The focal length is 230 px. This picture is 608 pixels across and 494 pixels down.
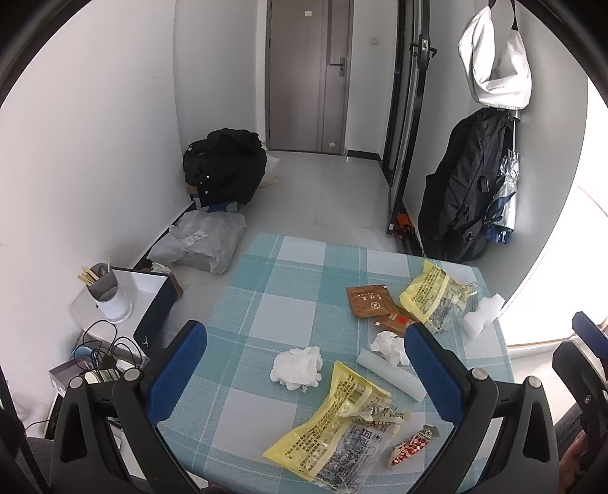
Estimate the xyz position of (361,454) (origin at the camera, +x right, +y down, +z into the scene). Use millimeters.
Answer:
(60, 198, 171)

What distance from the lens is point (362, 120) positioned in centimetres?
207.3

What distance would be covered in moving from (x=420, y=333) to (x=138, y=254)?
44.03 inches

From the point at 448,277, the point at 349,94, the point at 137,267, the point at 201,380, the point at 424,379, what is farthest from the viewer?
the point at 349,94

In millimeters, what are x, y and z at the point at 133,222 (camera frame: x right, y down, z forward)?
(-738, -161, 814)

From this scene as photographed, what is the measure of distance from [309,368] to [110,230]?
36.12 inches

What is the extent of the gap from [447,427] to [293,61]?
2.702 m

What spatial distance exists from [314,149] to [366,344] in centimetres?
248.3

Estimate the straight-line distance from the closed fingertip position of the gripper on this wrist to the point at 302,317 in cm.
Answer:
17.8

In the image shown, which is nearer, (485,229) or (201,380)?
(201,380)

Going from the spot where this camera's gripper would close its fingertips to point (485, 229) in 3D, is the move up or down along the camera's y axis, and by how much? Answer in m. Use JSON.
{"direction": "up", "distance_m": 0.108}

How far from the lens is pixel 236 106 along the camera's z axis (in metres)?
1.619

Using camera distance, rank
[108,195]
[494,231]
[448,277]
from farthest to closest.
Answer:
[108,195], [494,231], [448,277]

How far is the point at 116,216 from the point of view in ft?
2.313

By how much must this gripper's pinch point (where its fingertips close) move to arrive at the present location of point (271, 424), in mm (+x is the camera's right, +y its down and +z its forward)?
(-32, 136, 67)

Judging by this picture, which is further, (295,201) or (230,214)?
(295,201)

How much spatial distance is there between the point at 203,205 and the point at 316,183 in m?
0.888

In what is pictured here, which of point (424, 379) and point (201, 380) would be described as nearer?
point (424, 379)

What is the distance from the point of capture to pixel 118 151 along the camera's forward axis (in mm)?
630

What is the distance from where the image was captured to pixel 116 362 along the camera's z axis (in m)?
0.483

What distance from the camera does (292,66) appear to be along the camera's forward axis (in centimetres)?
178.1

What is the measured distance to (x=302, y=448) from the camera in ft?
0.550

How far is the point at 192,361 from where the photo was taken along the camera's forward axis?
87 millimetres

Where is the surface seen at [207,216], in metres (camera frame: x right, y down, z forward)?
(-0.461, -0.205, 1.055)

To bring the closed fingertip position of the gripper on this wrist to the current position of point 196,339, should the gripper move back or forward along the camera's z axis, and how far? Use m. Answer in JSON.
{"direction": "back", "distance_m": 0.037}

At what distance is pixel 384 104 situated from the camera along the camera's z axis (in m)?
1.885

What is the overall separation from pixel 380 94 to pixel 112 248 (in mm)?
2497
